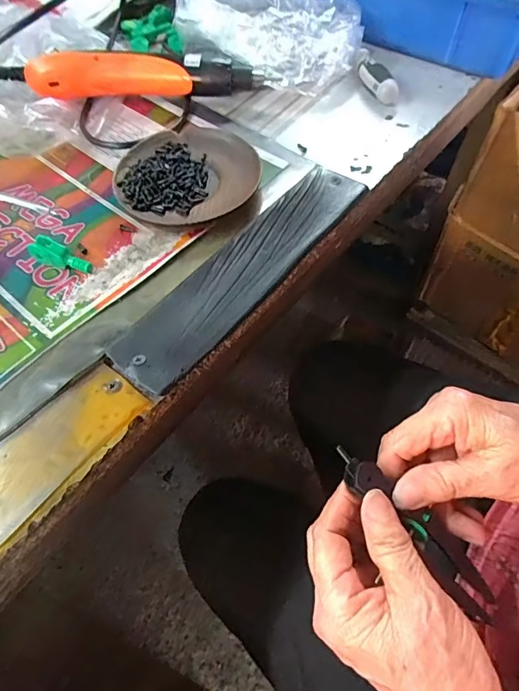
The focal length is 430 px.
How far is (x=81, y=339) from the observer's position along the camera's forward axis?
27.5 centimetres

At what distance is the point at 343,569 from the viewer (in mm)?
218

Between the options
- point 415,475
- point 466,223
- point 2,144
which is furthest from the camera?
point 466,223

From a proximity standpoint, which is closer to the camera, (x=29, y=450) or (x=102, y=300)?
(x=29, y=450)

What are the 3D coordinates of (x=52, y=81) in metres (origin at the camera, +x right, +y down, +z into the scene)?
(-0.194, -0.248, 0.405)

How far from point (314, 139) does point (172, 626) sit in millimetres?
783

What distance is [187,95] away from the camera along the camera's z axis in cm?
41.5

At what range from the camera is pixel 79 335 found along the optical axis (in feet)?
0.908

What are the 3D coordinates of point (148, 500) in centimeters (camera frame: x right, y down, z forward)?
(-21.8, 30.4, 84.9)

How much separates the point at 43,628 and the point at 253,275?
744 millimetres

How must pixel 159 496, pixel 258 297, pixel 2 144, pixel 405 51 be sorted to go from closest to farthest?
pixel 258 297 < pixel 2 144 < pixel 405 51 < pixel 159 496

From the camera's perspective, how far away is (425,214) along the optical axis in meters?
1.088

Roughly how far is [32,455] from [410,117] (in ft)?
1.365

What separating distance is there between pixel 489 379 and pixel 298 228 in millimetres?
547

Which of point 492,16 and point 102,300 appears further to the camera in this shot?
point 492,16

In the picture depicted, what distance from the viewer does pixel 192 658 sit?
2.344 ft

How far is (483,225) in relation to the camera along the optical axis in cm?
57.9

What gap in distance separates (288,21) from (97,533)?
2.746 ft

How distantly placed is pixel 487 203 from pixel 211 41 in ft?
1.259

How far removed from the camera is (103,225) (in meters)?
0.337

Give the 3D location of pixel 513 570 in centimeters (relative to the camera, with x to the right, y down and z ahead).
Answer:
(17.0, 15.1, 28.9)

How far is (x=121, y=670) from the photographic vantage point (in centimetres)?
70.3
